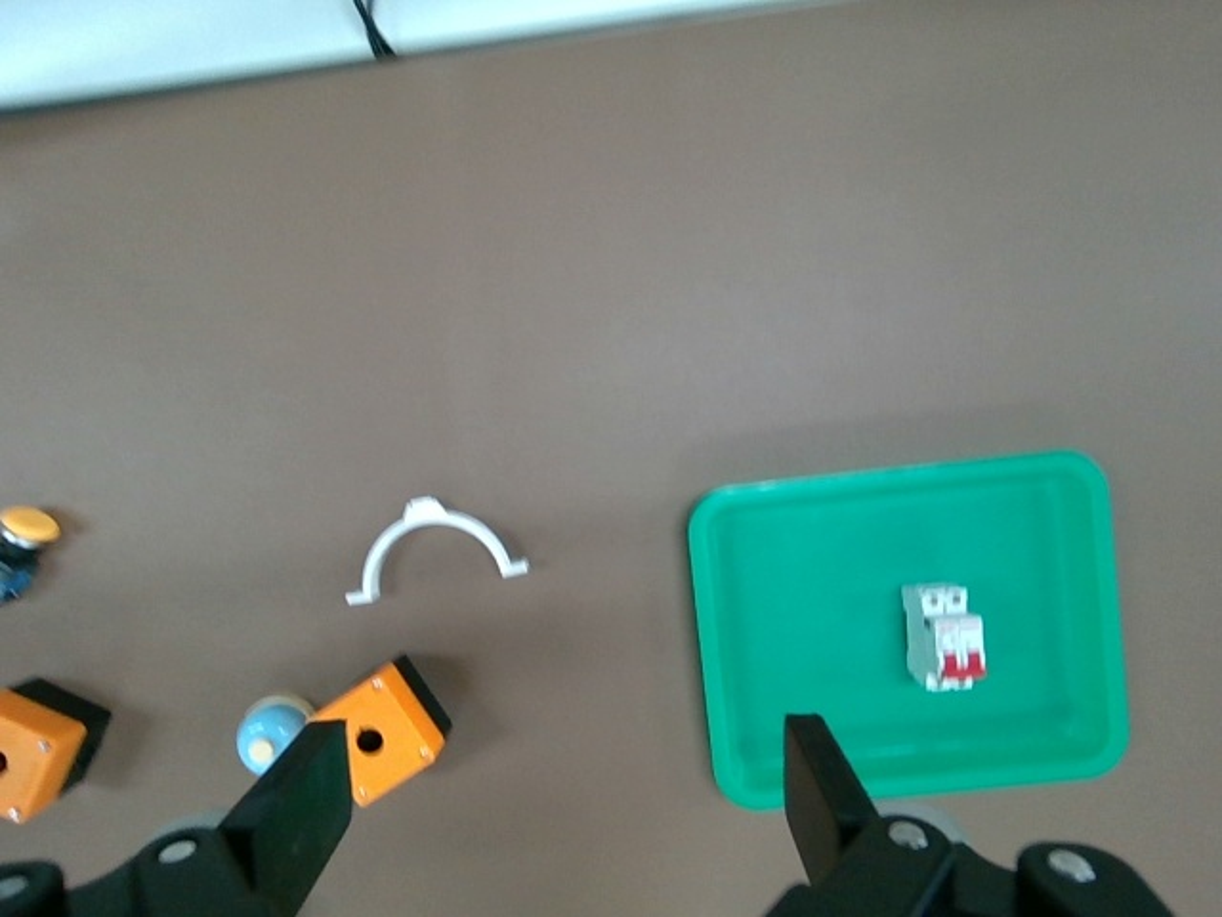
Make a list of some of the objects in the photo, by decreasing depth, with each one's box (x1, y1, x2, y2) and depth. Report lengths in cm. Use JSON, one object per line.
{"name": "yellow push button", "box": [0, 506, 61, 546], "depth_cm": 62.0}
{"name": "green plastic tray", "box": [689, 453, 1128, 808], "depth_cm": 61.6}
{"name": "white plastic arch", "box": [346, 497, 529, 606], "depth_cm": 61.0}
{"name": "orange block", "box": [313, 657, 451, 808], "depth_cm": 56.8}
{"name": "white circuit breaker", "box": [901, 585, 987, 692], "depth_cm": 54.8}

